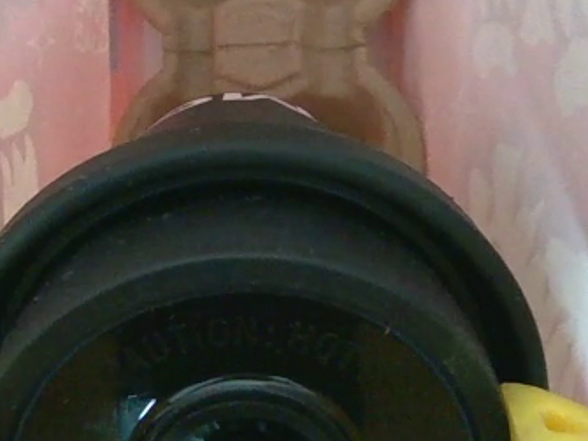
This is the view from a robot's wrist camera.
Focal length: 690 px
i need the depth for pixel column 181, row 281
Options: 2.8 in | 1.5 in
2.8 in
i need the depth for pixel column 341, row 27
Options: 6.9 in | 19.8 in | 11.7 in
6.9 in
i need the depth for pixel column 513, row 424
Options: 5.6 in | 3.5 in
3.5 in
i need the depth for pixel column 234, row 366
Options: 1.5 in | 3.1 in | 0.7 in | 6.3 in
3.1 in
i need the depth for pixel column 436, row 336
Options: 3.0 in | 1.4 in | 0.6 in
3.0 in
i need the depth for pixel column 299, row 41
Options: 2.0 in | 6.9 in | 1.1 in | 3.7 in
6.9 in
